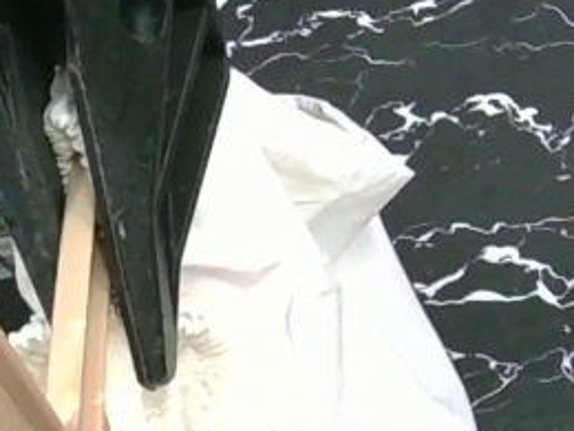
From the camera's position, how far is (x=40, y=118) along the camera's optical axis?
0.614 feet

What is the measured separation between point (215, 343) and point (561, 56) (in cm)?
47.5

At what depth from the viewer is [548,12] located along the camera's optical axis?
2.166ft

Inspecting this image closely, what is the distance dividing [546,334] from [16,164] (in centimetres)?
42.0

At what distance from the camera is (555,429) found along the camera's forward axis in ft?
1.68

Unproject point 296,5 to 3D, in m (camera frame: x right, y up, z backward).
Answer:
(0.004, 0.141, -0.685)

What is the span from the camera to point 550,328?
544 millimetres

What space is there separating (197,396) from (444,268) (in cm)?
37.1

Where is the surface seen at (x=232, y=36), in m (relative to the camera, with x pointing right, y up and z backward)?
(-0.039, 0.120, -0.679)

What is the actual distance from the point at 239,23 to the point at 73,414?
553 mm

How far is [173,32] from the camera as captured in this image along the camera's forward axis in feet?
0.60

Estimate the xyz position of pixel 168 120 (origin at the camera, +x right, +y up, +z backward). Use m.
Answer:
(-0.022, 0.017, -0.179)

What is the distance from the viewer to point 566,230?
0.57 metres

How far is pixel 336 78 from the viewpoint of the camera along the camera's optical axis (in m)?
0.65

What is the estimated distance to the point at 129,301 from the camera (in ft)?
0.62

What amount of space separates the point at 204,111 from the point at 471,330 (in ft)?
1.18

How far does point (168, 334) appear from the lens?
19.8cm
